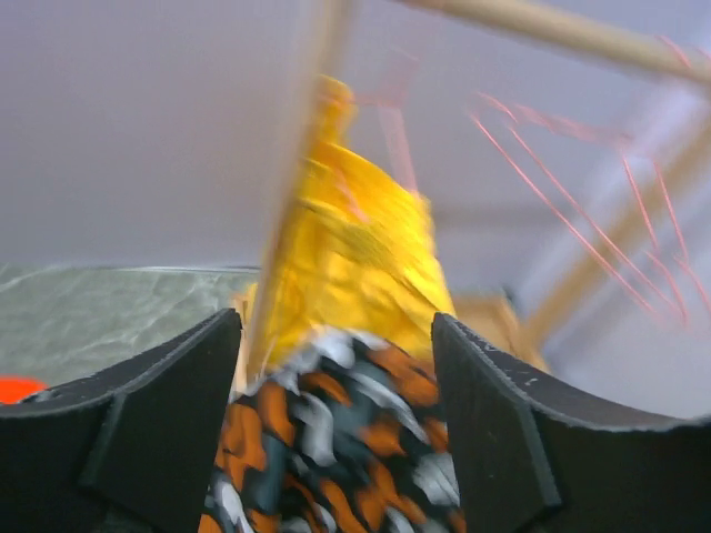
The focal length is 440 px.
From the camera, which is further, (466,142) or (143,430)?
(466,142)

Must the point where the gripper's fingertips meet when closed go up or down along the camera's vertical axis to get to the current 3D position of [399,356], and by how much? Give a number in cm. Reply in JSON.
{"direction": "down", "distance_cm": 3.7}

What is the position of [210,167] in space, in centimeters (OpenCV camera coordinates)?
(-22.4, -16.0, 67.6)

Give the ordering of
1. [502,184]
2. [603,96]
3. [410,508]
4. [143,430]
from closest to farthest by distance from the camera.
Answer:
[143,430] → [410,508] → [603,96] → [502,184]

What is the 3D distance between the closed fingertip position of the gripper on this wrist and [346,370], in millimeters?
140

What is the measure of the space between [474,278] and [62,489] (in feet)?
3.252

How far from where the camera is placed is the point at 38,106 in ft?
1.840

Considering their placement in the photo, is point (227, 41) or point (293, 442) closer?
point (293, 442)

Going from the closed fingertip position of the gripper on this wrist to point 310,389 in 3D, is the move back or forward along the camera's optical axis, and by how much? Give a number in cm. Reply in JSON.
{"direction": "forward", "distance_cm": 14.7}

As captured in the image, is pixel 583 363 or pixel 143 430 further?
pixel 583 363

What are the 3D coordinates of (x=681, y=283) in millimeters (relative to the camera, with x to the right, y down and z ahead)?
(535, 23, 702)

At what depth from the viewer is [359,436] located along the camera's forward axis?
0.276 m

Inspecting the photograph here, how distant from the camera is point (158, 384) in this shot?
86mm

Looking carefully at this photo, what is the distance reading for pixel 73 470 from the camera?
6.1 centimetres

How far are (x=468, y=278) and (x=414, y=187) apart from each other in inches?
11.84

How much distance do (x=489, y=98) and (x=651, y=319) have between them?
47.0 centimetres

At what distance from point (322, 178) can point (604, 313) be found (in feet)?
2.098

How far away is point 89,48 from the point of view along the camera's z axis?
527 millimetres

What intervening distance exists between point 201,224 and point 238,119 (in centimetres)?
20.9

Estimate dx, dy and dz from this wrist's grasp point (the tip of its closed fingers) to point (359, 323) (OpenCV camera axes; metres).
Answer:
(0.011, 0.038, 0.297)

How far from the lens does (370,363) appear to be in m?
0.274

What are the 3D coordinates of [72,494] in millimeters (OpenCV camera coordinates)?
(-41, 33, 63)

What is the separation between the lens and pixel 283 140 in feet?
2.195

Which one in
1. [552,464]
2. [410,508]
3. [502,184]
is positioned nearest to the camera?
[552,464]

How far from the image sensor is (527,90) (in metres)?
0.696

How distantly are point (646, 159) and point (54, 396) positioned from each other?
0.907 metres

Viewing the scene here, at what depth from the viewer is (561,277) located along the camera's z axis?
94.1 cm
